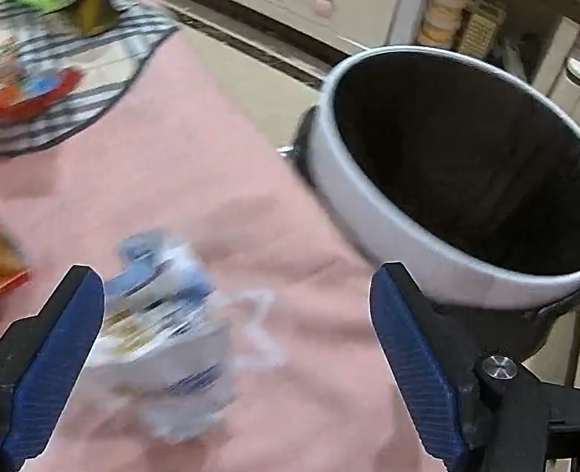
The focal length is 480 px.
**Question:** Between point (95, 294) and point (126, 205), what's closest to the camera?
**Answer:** point (95, 294)

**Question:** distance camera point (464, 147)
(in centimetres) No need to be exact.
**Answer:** 36 centimeters

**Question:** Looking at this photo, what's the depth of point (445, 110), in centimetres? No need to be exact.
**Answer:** 35 centimeters

